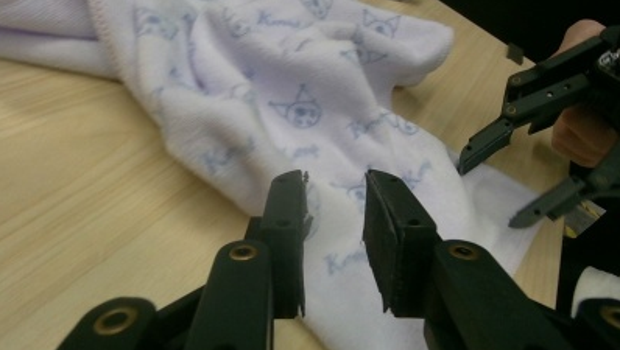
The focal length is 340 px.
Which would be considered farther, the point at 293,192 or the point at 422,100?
the point at 422,100

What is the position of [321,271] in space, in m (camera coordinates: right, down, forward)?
(0.005, 0.044, 0.155)

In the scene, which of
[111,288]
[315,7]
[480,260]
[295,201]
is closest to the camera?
[480,260]

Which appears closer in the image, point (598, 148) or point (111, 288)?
point (111, 288)

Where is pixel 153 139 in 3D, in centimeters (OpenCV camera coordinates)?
(-8.2, -1.9, 17.4)

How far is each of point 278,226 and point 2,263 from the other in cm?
11.7

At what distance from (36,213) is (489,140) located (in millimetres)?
241

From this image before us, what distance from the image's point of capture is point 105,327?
0.054 metres

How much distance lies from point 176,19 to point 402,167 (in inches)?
6.33

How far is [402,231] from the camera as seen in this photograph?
75 mm

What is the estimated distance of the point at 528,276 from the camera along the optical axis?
8.26 inches

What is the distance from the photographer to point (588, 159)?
245 millimetres

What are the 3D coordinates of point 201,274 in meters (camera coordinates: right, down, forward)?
(-0.046, 0.043, 0.143)

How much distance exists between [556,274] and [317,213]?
17.0cm

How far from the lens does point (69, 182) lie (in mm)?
146

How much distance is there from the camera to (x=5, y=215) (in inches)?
5.11

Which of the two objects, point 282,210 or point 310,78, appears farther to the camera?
point 310,78

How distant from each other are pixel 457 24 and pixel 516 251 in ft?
1.030

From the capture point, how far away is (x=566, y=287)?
0.941 ft

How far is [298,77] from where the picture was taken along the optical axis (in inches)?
7.54

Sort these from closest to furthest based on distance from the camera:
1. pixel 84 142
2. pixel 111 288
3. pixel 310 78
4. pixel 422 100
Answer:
1. pixel 111 288
2. pixel 84 142
3. pixel 310 78
4. pixel 422 100

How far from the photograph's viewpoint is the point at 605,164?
0.186 metres

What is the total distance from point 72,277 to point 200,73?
0.118 metres
